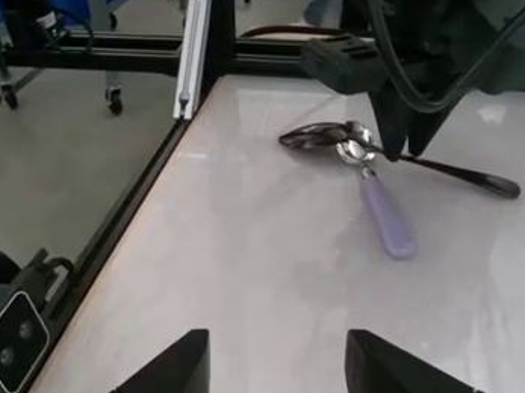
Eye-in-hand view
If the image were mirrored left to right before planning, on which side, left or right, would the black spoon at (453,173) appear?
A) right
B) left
B
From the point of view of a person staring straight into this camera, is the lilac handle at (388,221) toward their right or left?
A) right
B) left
B
